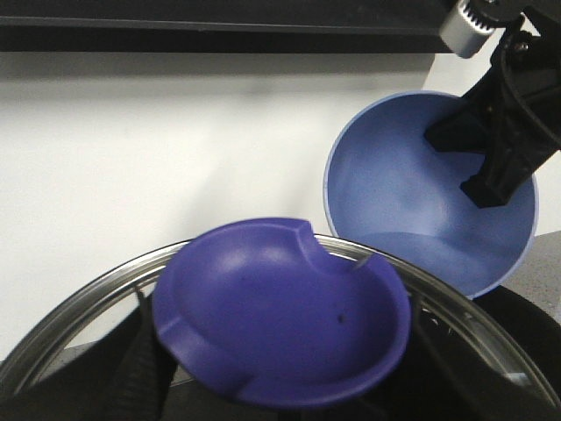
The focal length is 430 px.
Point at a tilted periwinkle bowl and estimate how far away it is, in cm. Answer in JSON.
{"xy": [394, 201], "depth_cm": 34.0}
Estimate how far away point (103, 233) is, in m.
0.45
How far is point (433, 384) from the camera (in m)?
0.10
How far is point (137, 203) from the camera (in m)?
0.45
